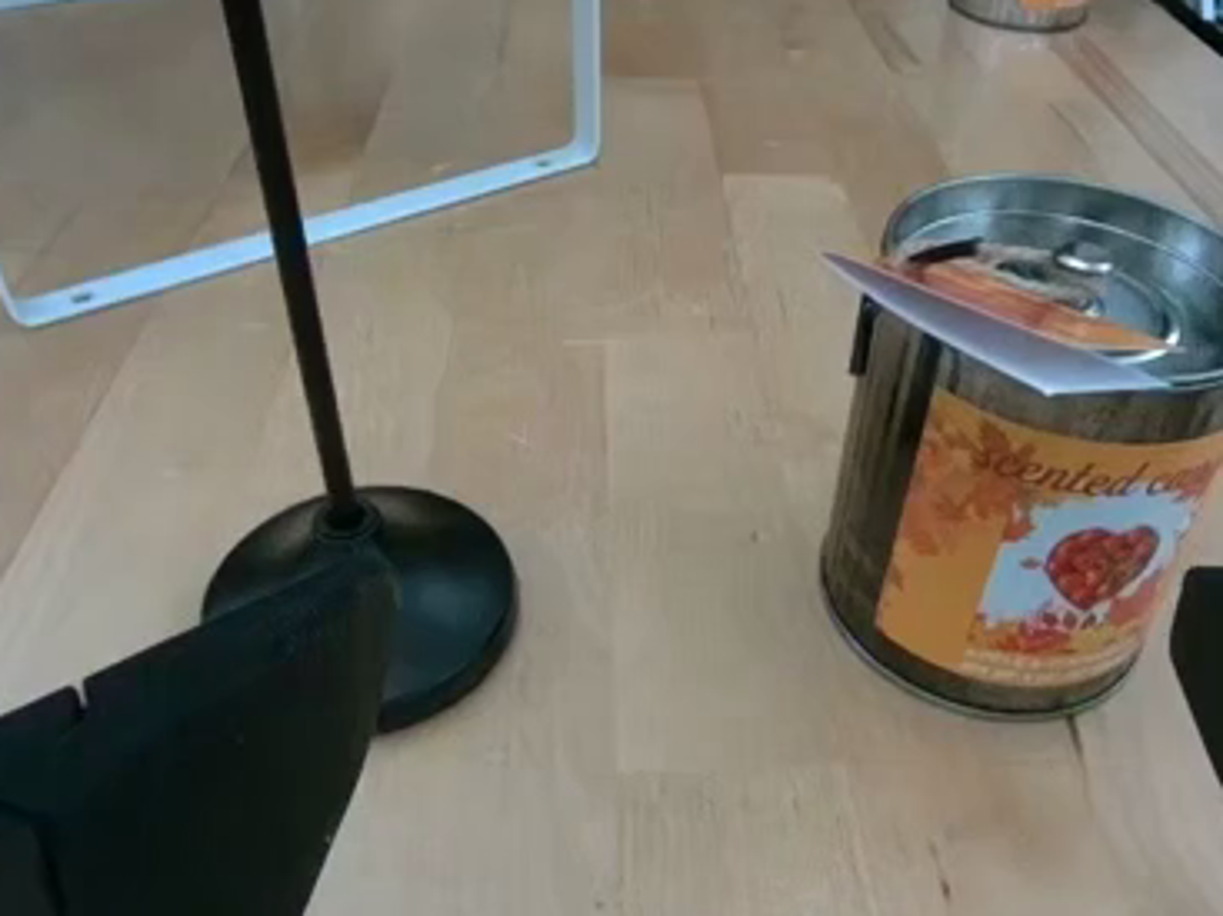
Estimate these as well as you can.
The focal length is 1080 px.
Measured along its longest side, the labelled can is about 4.4 inches.
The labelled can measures 2.8 inches across.
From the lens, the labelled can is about 7.3 inches away.
